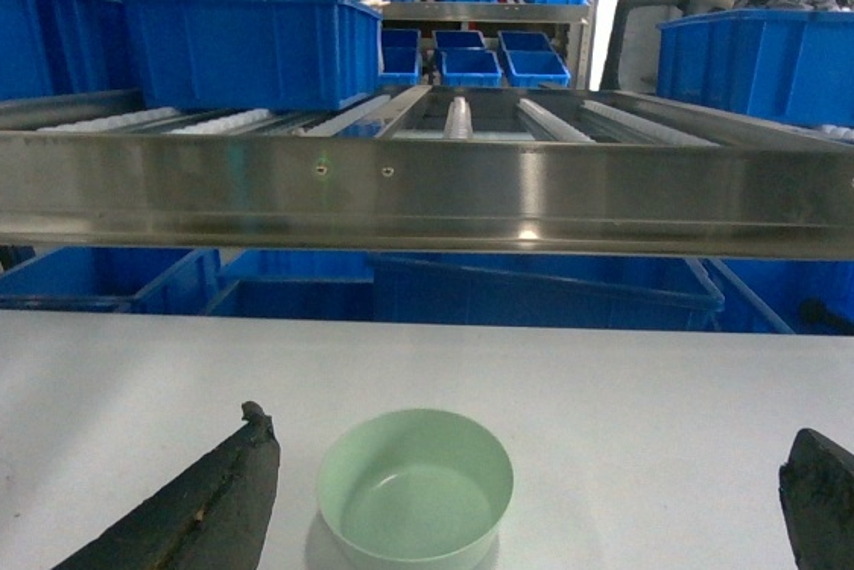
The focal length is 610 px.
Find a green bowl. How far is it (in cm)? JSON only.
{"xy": [417, 491], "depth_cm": 41.1}
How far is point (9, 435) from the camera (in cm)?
45.0
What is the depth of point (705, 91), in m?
1.063
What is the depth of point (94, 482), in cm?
41.4
